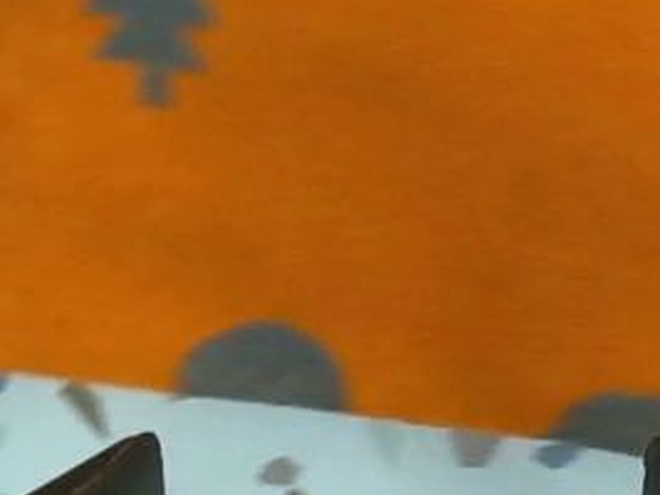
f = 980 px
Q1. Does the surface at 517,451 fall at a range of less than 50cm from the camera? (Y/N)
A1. Y

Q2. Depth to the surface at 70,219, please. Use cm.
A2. 22.4cm

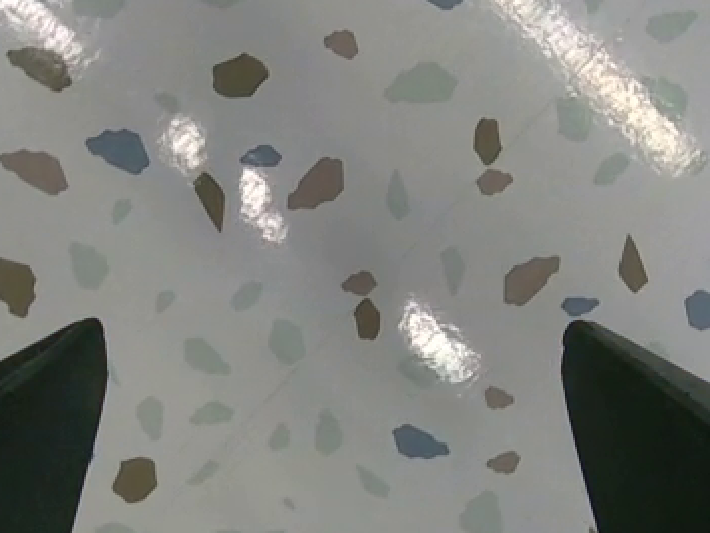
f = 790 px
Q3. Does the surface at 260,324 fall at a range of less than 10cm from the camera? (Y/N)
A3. N

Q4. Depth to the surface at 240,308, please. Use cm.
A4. 25.1cm

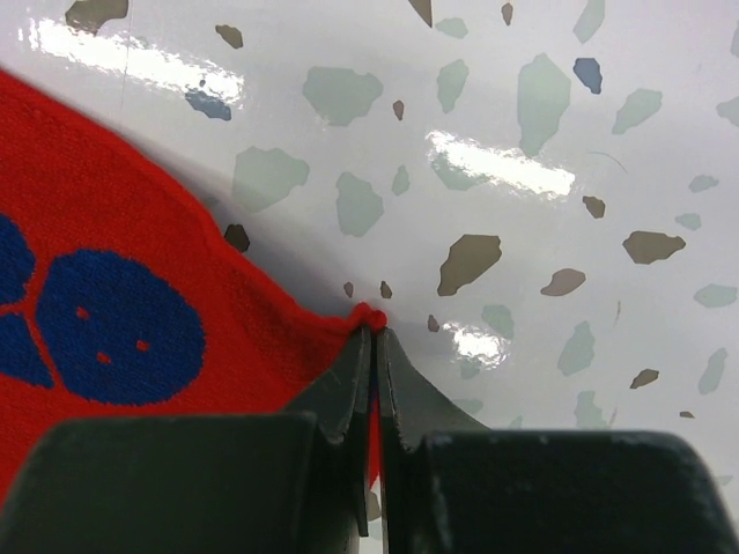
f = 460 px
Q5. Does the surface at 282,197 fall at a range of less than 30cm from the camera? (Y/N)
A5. Y

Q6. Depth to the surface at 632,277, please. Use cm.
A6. 14.5cm

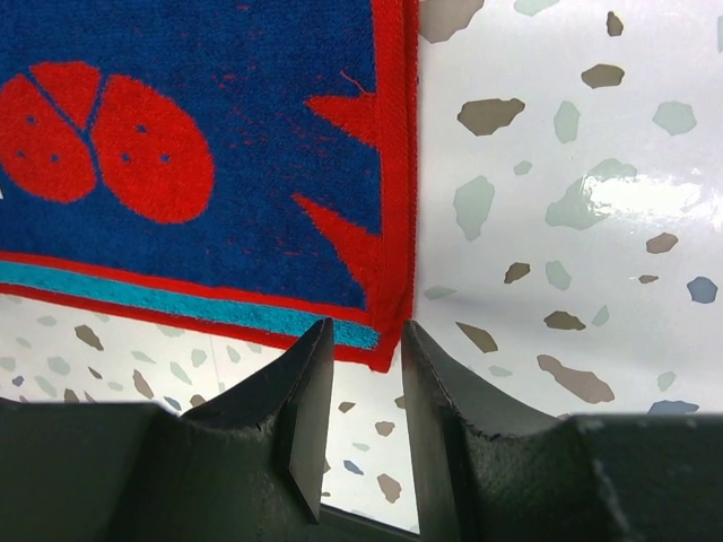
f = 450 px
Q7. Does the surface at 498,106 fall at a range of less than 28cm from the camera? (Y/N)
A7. Y

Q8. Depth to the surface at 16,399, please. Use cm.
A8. 31.4cm

